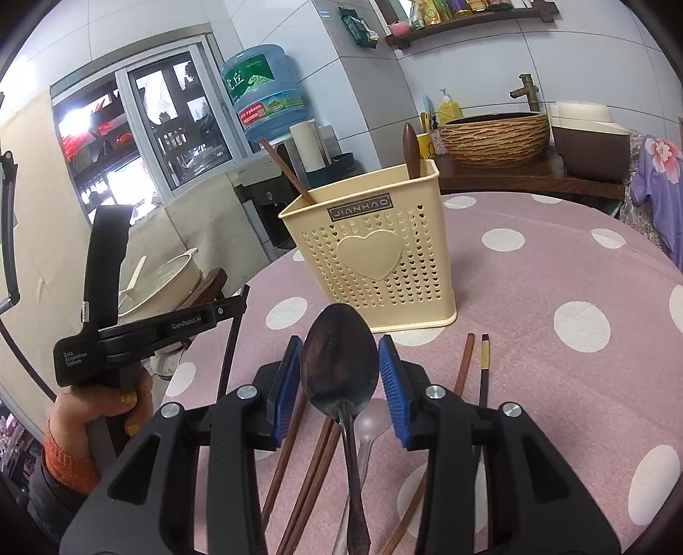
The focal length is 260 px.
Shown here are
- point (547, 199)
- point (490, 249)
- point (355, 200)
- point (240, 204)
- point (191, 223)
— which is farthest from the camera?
point (240, 204)

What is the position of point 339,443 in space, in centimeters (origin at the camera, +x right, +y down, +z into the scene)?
(-0.1, 13.8, 18.5)

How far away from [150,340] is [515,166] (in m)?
0.825

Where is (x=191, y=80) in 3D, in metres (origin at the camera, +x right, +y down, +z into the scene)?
(-0.673, -0.888, 0.794)

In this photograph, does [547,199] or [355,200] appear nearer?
[355,200]

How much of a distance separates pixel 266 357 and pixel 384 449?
193 millimetres

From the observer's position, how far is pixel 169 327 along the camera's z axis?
12.6 centimetres

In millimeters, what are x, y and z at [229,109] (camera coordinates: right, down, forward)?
(-497, -743, 923)

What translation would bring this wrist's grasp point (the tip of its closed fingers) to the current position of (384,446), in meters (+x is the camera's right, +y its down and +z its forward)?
(0.033, 0.096, 0.041)

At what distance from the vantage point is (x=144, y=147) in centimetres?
71.2

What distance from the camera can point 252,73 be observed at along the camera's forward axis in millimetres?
666

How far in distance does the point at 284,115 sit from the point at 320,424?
92.2cm

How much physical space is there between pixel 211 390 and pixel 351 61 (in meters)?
1.021

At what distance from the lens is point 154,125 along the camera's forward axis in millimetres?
764

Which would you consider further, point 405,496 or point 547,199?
point 547,199

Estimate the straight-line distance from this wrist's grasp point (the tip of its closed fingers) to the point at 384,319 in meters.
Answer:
0.151

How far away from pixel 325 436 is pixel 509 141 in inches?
29.07

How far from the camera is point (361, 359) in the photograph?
0.362 ft

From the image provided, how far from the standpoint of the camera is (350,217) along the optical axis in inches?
8.20

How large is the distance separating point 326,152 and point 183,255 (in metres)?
0.551

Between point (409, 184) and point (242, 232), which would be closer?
point (409, 184)

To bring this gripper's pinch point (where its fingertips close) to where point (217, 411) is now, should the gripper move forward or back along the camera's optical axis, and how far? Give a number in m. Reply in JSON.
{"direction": "back", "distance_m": 0.064}

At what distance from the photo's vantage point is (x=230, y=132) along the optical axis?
95.7 cm

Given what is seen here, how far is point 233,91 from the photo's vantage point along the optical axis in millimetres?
720

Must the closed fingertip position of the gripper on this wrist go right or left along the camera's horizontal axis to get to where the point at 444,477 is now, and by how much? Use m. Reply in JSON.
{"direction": "right", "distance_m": 0.022}

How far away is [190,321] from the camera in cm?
13.8

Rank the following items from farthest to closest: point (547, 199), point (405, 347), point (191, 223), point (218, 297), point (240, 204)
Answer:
point (240, 204)
point (191, 223)
point (218, 297)
point (547, 199)
point (405, 347)
